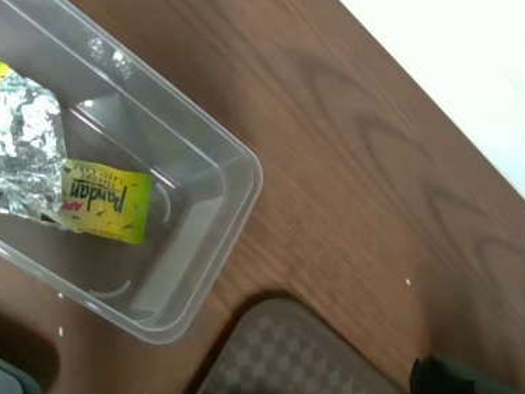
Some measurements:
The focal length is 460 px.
> For the yellow-green packet to end up at the wrapper, does it shift right or left?
left
> From what you can see, is the yellow-green packet too wide to fit between fingers opened to 3in? True or false?
False.
